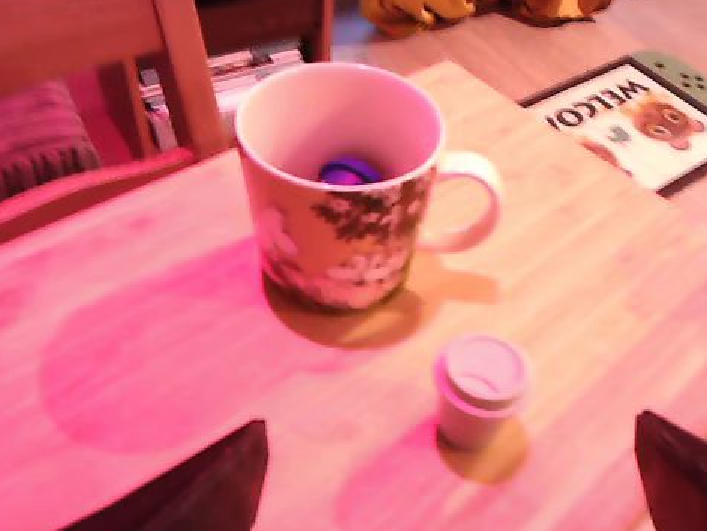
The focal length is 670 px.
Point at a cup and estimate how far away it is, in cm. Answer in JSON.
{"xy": [339, 189], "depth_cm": 23.7}
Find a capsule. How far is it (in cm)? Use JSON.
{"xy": [480, 390], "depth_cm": 23.4}
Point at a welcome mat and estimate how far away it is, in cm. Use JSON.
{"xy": [640, 108], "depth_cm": 174.9}
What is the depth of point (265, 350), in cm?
28.4
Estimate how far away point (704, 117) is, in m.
1.76
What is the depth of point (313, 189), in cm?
23.8
